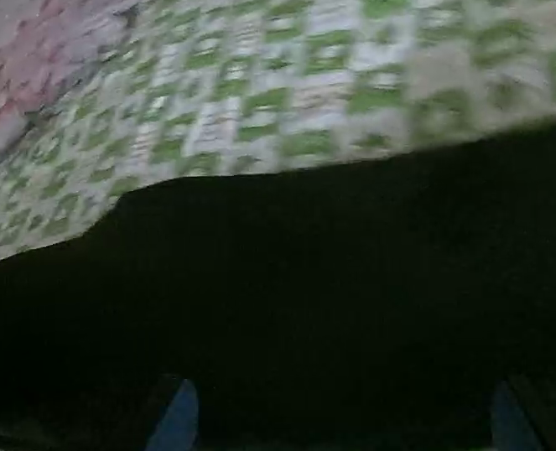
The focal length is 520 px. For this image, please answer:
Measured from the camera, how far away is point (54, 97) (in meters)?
0.549

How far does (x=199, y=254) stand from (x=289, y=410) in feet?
0.320

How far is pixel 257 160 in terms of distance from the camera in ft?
1.045

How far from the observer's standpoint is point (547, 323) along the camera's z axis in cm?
15.1

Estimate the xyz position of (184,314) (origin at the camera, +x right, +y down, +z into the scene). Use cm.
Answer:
(-4.5, 4.2, 23.9)

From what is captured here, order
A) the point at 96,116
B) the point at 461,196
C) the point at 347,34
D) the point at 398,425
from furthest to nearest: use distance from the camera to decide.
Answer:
1. the point at 96,116
2. the point at 347,34
3. the point at 461,196
4. the point at 398,425

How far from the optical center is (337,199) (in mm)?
231

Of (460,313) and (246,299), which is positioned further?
(246,299)

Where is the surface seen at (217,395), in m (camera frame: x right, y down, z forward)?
(-0.027, 0.071, 0.208)

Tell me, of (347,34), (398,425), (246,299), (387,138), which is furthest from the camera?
(347,34)

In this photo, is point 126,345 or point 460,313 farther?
point 126,345

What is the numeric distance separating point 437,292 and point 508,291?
1.05 inches

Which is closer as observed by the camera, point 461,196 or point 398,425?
point 398,425

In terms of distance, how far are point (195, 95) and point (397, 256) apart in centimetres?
25.8

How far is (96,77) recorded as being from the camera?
0.531 meters

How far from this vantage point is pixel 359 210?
22.1 centimetres

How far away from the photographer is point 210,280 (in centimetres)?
24.2

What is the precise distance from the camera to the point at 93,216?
386 mm

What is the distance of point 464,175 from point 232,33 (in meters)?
0.280

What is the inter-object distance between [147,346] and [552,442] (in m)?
0.198

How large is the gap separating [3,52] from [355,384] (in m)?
0.554

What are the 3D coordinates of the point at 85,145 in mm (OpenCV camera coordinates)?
(-186, -77, 469)

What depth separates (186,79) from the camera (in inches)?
16.49
